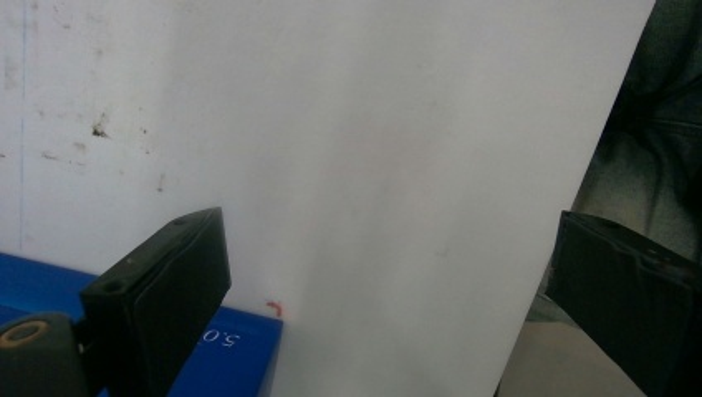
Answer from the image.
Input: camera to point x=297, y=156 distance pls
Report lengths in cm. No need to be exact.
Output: 19 centimetres
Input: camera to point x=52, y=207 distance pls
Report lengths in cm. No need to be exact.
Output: 20 centimetres
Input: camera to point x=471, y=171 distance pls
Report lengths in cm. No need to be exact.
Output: 19 centimetres
